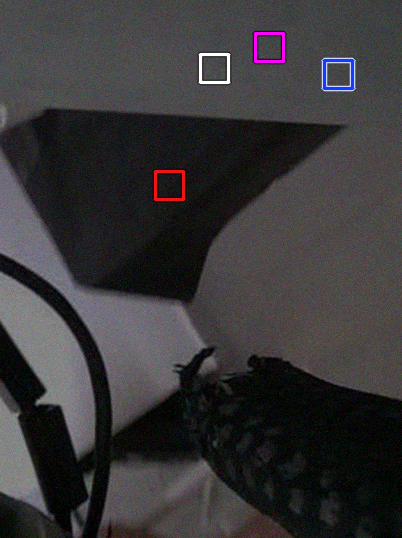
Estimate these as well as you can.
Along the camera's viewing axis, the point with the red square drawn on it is 38.0 centimeters out.
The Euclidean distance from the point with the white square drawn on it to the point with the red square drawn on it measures 31.3 centimeters.
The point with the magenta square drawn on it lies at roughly 6.9 centimeters from the camera.
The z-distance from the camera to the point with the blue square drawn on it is 7.6 centimeters.
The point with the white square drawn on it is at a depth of 6.9 centimeters.
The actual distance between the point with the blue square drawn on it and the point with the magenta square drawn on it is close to 1.1 centimeters.
